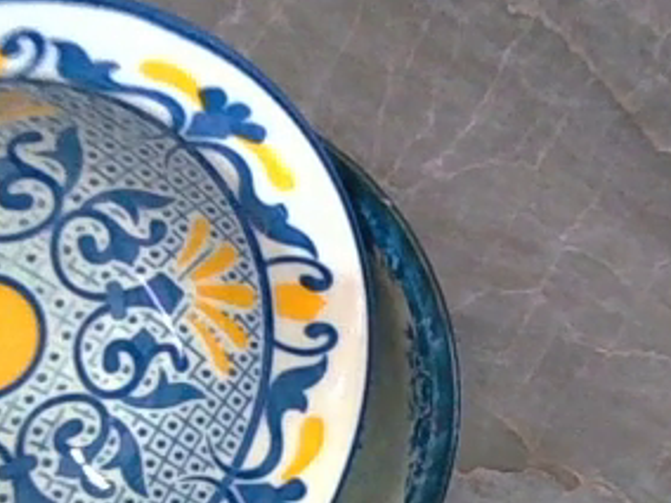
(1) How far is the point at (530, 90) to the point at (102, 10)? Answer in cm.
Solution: Looks like 11.9 cm.
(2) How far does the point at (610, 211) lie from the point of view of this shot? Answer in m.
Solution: Estimated at 0.222 m.
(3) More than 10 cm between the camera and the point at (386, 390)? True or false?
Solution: true
